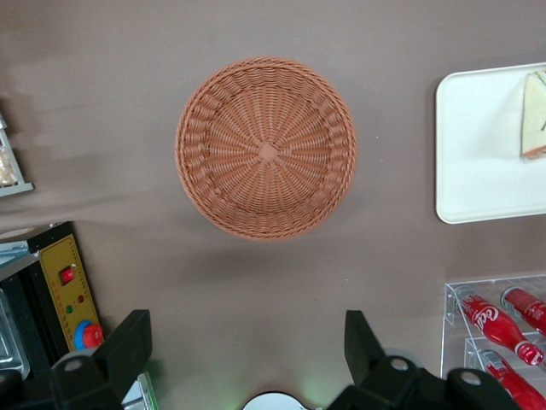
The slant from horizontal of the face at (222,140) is 1°.
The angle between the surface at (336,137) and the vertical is 34°.
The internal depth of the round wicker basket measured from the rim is 49mm.
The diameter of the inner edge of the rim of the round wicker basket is 276mm.
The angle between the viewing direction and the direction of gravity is 12°.
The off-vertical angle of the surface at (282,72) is 32°.
